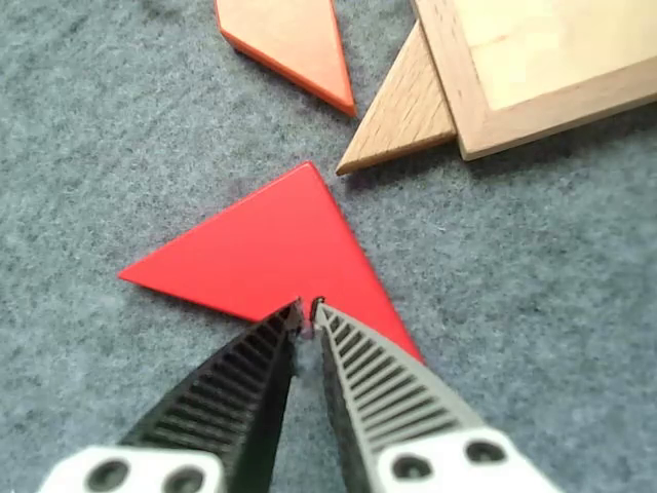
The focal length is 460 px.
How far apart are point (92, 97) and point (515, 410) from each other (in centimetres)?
16.1

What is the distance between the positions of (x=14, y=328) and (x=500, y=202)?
0.518 feet

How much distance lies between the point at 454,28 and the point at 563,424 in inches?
4.31

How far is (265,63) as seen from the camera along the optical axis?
5.43 inches

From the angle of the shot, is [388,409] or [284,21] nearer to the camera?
[388,409]

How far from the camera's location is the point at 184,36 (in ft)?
0.493

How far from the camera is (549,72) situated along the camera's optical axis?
0.127 meters

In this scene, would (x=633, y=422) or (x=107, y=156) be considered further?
(x=107, y=156)

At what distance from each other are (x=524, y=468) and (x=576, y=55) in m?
0.110

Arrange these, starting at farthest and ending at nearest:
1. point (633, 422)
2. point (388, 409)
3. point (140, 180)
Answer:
point (140, 180)
point (633, 422)
point (388, 409)

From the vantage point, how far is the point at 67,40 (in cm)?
15.8

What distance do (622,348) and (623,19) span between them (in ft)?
0.291

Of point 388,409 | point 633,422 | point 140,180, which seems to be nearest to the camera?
point 388,409

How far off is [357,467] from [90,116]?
0.138 meters

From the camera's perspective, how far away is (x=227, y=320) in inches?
5.53

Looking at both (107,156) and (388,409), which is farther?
(107,156)

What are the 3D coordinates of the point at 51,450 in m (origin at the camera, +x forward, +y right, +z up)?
(0.147, -0.088, -0.065)

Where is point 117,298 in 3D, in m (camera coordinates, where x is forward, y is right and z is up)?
(0.147, -0.066, -0.016)

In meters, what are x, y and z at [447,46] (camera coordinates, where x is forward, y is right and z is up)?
(0.126, 0.032, 0.054)

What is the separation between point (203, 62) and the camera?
0.487 ft

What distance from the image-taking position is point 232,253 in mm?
133

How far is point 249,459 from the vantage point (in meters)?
0.081

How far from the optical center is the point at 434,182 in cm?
13.3
